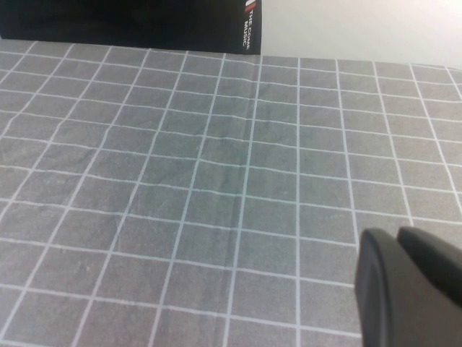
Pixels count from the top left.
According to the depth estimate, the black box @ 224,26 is 0.628 metres from the camera.
